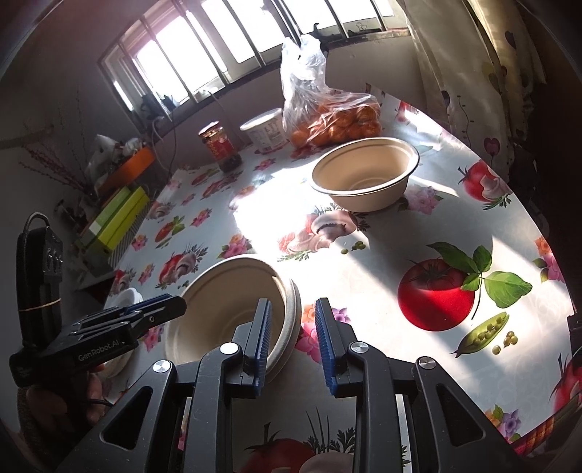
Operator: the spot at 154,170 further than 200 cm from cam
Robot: no
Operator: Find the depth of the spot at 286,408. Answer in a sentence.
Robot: Seen from the camera, the spot at 286,408 lies at a depth of 5.6 in.
